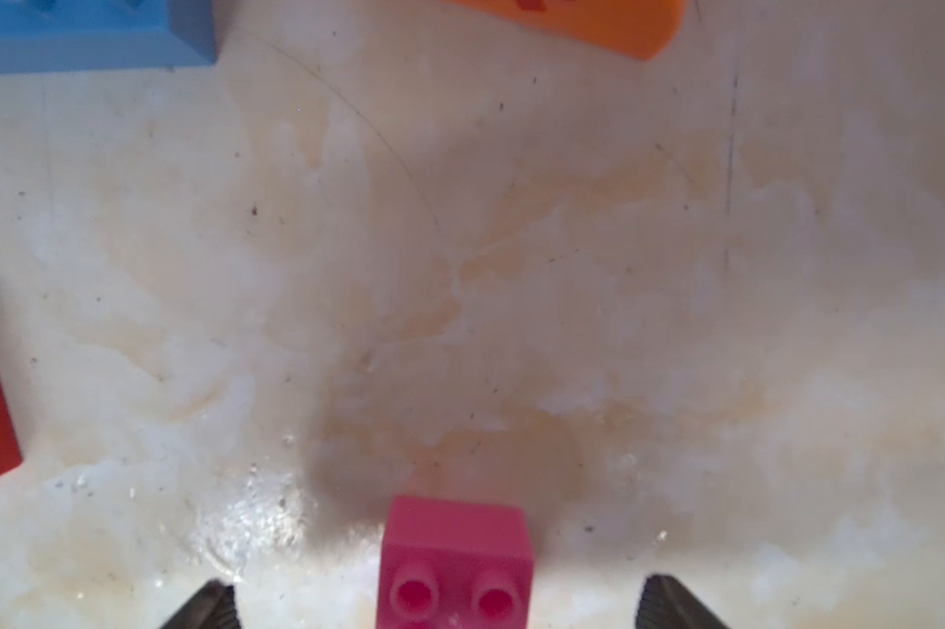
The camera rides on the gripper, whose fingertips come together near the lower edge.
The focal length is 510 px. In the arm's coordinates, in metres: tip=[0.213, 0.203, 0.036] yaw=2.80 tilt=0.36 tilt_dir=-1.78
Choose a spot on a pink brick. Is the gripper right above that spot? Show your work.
Pink brick: pixel (455, 578)
Where the gripper would land: (438, 587)
Offset right in the image ≈ 0.004 m
Offset up in the image ≈ 0.000 m
Image right, in the arm's axes = (cos(yaw), sin(yaw)) = (cos(2.80), sin(2.80)) = (-0.942, 0.335)
Image up, in the arm's axes = (-sin(yaw), cos(yaw)) = (-0.335, -0.942)
Move = offset right * image right + offset up * image up = 0.004 * (-0.942, 0.335) + 0.000 * (-0.335, -0.942) = (-0.004, 0.001) m
Target = tip + move = (0.213, 0.203) + (-0.004, 0.001) = (0.209, 0.204) m
Distance to move = sqrt((-0.004)^2 + 0.001^2) = 0.004 m
Lined up (within 0.02 m)? 0.004 < 0.02, so yes
